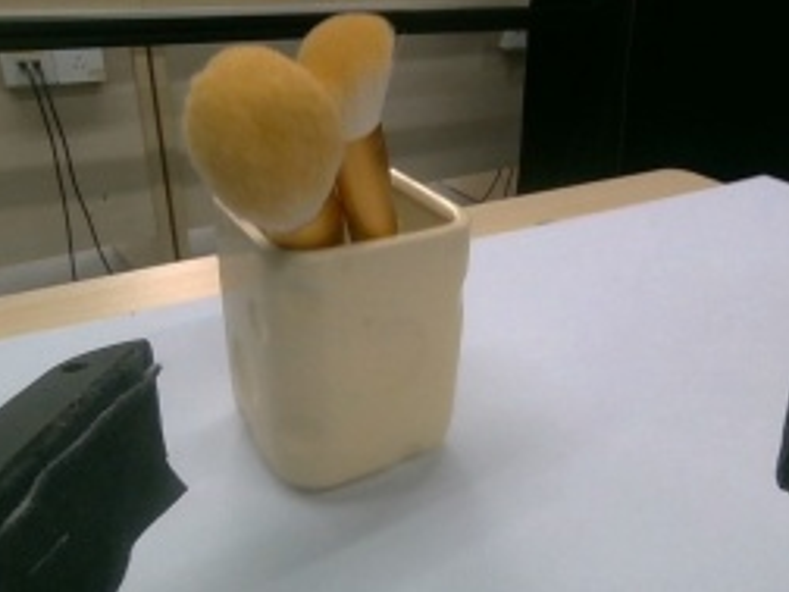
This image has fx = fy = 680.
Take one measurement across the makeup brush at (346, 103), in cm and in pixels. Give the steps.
Actual span ≈ 6.8 cm
Edge pixels: (345, 14), (349, 230)
Span in pixels = √((349 - 345)² + (230 - 14)²) = 216 px
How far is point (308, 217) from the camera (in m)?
0.201
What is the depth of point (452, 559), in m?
0.252
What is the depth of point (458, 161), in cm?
192.2
